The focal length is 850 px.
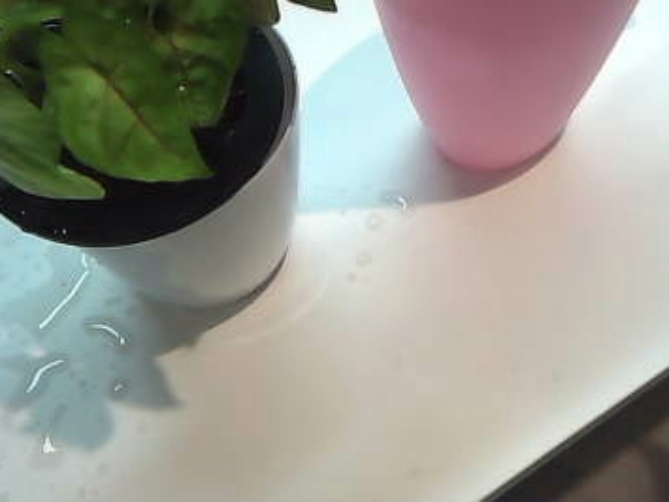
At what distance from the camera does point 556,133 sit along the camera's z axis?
0.487 metres

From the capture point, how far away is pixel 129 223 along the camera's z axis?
343 millimetres

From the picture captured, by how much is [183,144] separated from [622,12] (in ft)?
0.687

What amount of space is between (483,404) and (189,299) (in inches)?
6.14

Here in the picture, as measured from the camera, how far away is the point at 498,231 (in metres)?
0.473

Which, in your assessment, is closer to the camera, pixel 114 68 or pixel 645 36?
pixel 114 68

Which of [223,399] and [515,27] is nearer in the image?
[515,27]

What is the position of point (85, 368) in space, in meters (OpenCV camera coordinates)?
(-0.127, 0.060, 0.454)

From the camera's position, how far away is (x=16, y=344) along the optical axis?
464 mm

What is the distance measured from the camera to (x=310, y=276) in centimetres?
46.9

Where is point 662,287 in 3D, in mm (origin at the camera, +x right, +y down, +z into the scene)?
(176, 20, 449)

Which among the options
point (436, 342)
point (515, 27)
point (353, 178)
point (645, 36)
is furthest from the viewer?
point (645, 36)

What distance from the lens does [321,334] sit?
0.452 m

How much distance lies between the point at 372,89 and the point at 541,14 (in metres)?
0.204

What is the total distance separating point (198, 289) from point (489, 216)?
0.168m

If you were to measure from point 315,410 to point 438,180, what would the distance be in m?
0.152

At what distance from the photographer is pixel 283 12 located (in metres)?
0.564

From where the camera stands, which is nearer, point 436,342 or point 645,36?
point 436,342

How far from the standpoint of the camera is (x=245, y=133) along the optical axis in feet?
1.170

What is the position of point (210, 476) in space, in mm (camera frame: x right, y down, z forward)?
(-59, 108, 422)

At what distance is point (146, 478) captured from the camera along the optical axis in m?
0.425

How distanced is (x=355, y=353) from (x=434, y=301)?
0.051 metres

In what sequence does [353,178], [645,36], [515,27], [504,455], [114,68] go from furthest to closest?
[645,36]
[353,178]
[504,455]
[515,27]
[114,68]
